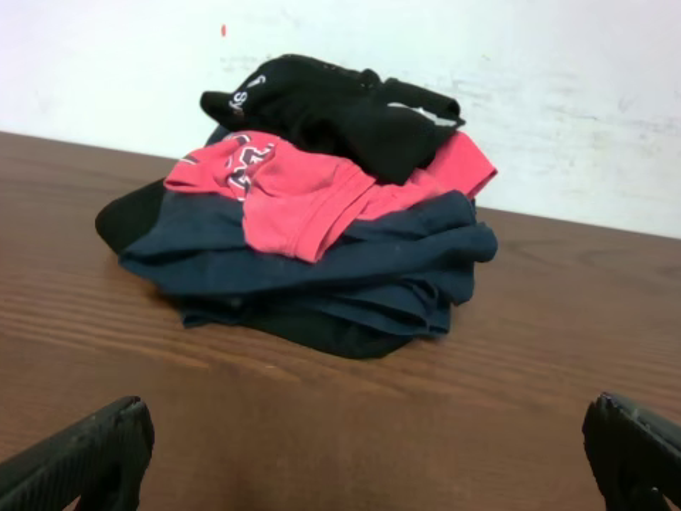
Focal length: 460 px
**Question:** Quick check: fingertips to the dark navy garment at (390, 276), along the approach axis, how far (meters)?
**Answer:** 0.21 meters.

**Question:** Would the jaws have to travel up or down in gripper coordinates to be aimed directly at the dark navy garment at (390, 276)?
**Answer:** Down.

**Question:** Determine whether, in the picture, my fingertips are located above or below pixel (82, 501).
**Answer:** Above.

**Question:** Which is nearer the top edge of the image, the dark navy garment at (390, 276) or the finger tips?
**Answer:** The dark navy garment at (390, 276).

